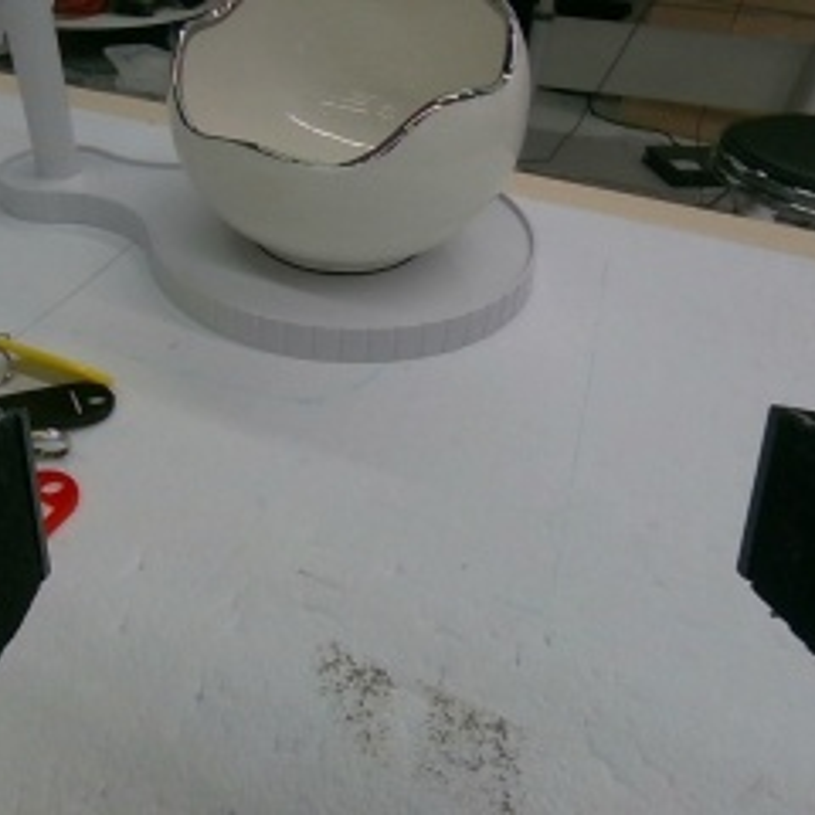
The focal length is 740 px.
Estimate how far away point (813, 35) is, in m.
1.549
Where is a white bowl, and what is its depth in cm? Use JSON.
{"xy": [351, 100], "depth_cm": 31.8}
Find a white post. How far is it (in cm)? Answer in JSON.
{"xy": [39, 93], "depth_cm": 32.7}
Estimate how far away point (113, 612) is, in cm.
18.7
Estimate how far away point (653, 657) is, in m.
0.184
